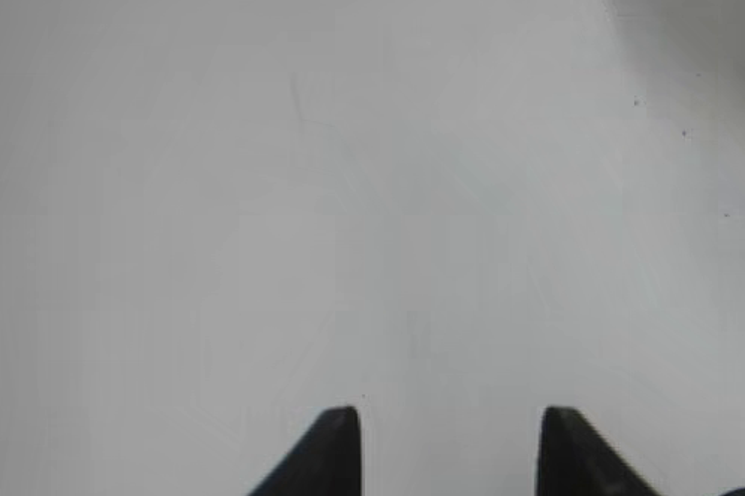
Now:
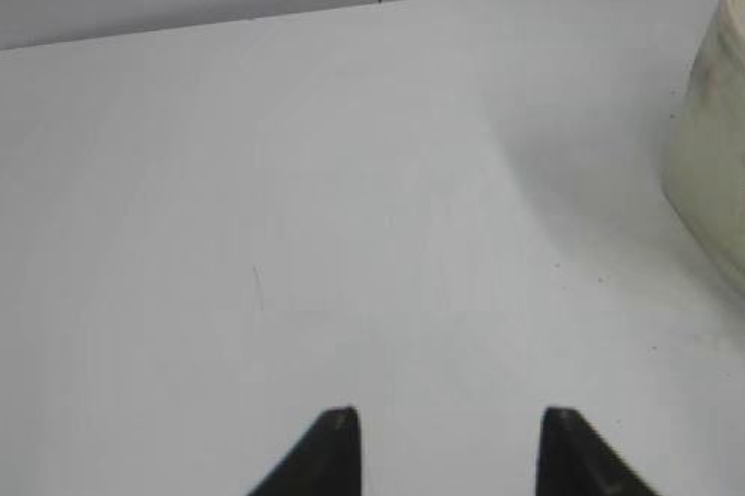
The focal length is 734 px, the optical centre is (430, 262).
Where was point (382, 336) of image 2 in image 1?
[434, 184]
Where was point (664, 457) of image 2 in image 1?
[719, 344]
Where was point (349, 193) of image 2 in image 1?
out of view
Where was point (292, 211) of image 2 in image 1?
[333, 9]
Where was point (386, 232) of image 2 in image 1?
[442, 47]
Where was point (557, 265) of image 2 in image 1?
[635, 105]
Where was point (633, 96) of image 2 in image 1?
out of view
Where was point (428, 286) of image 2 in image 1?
[487, 123]
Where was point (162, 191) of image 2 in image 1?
out of view
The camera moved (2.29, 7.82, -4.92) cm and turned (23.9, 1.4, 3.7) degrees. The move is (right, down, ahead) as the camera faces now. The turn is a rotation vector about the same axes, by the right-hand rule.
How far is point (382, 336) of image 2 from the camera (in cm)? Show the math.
Same point in image 1: (434, 184)
Lens distortion: small
With the camera's turn undone = (434, 184) rotated by (-23.9, -1.4, -3.7) degrees = (421, 498)
Disparity in y = 498 − 336 = 162 px
Pixels from centre = 498 − 262 = 236 px
Depth = (focal length × move down − pixels from centre × move ahead) ÷ disparity = (734 × 7.82 − 236 × (-4.92)) ÷ 162 = (5739.88 − (-1161.12)) ÷ 162 = 6901 ÷ 162 = 42.6 cm
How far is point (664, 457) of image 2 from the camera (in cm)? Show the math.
Same point in image 1: (719, 344)
Lens distortion: small
With the camera's turn undone = (719, 344) rotated by (-23.9, -1.4, -3.7) degrees = (754, 665)
Disparity in y = 665 − 457 = 208 px
Pixels from centre = 665 − 262 = 403 px
Depth = (focal length × move down − pixels from centre × move ahead) ÷ disparity = (734 × 7.82 − 403 × (-4.92)) ÷ 208 = (5739.88 − (-1982.76)) ÷ 208 = 7722.64 ÷ 208 = 37.1 cm
